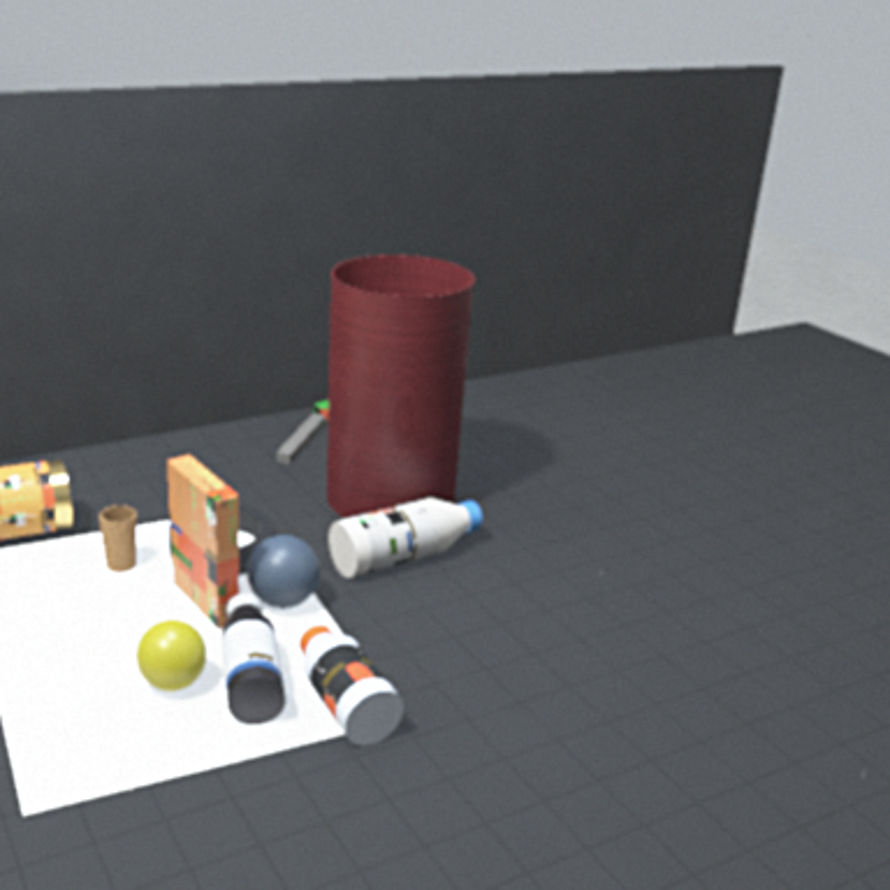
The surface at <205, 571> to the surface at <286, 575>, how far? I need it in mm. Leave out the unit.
70
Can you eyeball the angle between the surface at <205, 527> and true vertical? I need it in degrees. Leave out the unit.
0
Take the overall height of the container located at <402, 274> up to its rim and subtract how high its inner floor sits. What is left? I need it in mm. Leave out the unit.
244
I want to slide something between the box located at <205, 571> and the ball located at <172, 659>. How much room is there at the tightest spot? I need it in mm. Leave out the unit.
52
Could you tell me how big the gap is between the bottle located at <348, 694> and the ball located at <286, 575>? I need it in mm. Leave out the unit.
62
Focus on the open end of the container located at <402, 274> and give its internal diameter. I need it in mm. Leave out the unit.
136
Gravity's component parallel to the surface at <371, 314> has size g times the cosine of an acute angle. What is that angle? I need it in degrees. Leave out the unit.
0
